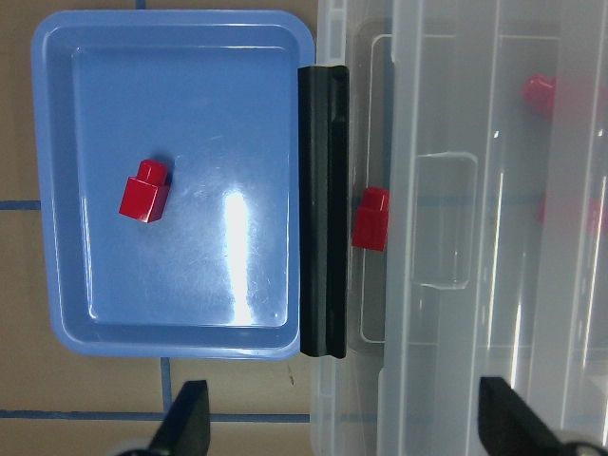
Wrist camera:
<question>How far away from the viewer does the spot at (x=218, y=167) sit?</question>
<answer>Approximately 44.1 cm.</answer>
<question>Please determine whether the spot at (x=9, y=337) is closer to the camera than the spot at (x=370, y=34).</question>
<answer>No.</answer>
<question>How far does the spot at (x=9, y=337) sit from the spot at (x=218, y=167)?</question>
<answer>Approximately 29.9 cm.</answer>
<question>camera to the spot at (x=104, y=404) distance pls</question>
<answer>Approximately 48.6 cm.</answer>
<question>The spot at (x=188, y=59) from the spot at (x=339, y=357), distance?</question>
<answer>Approximately 31.7 cm.</answer>
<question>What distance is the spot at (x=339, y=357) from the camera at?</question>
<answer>Approximately 27.5 cm.</answer>
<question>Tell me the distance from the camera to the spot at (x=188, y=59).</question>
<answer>Approximately 42.6 cm.</answer>
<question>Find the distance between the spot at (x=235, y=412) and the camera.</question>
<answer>Approximately 48.1 cm.</answer>
